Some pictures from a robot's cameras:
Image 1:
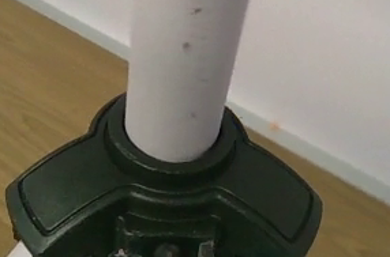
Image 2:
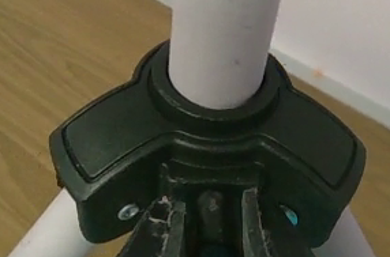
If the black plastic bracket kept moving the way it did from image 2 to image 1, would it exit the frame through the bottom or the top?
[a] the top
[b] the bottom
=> [b] the bottom
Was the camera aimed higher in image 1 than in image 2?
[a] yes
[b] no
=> [a] yes
